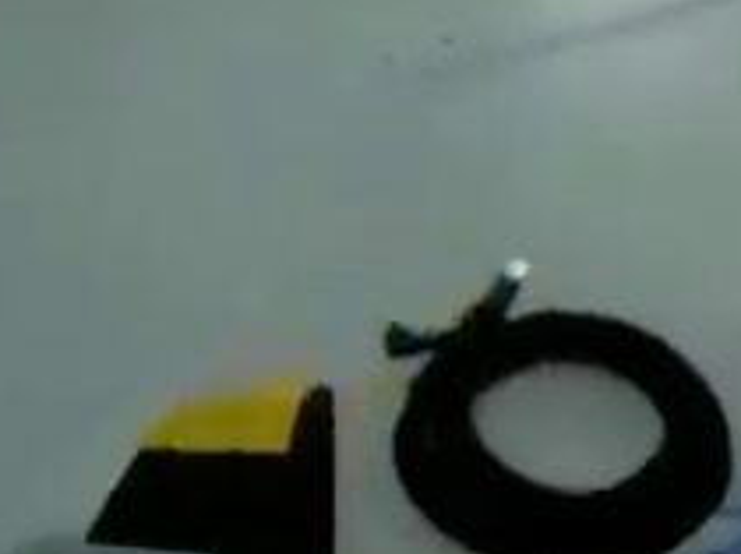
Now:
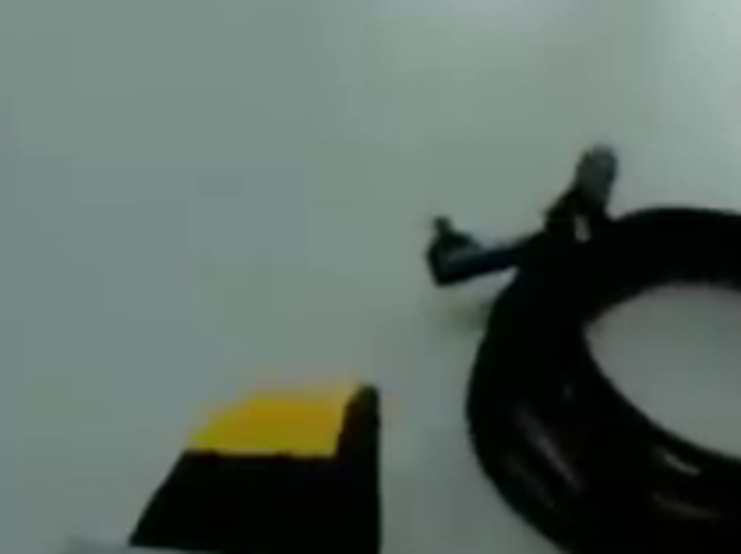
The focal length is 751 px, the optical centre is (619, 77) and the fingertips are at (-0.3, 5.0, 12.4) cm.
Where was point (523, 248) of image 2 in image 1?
[443, 338]
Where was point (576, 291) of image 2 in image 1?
[471, 372]
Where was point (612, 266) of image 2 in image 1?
[499, 353]
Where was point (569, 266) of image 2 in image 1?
[465, 354]
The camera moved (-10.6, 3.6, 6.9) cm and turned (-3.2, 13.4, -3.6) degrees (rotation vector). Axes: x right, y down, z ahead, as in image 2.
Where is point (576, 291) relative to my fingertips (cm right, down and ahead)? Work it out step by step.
Same point in image 1: (471, 372)
Lens distortion: significant, but it mostly cancels in the depth
Corrected for the turn = (471, 372) rotated by (3.2, -13.4, 3.6) degrees = (263, 330)
Disparity in x = 263 - 576 = -313 px
Pixels from centre = 263 - 619 = -356 px
Depth = (focal length * move right - pixels from centre * move ahead) / disparity = (751 * (-10.6) - (-356) * 6.9) / (-313) = (-7960.6 - (-2456.4)) / (-313) = -5504.2 / (-313) = 17.6 cm
Right of the camera ~ -1.0 cm
Down from the camera ~ 5.2 cm
From the fingertips = (right, down, depth) - fingertips = (-1.0, 5.2, 17.6) - (-0.3, 5.0, 12.4) = (-0.7, 0.2, 5.2) cm
Between the fingers? no
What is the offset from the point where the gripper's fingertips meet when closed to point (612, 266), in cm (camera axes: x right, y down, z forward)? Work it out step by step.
Same point in image 1: (499, 353)
Lens distortion: significant, but it mostly cancels in the depth
Corrected for the turn = (499, 353) rotated by (3.2, -13.4, 3.6) degrees = (295, 310)
Disparity in x = 295 - 612 = -317 px
Pixels from centre = 295 - 619 = -324 px
Depth = (focal length * move right - pixels from centre * move ahead) / disparity = (751 * (-10.6) - (-324) * 6.9) / (-317) = (-7960.6 - (-2235.6)) / (-317) = -5725 / (-317) = 18.1 cm
Right of the camera = (x - centre x) * depth / focal length = (612 - 619) * 18.1 / 751 = -0.2 cm
Down from the camera = (y - centre y) * depth / focal length = (266 - 77) * 18.1 / 751 = 4.6 cm
From the fingertips = (right, down, depth) - fingertips = (-0.2, 4.6, 18.1) - (-0.3, 5.0, 12.4) = (0.1, -0.4, 5.7) cm
Between the fingers? no
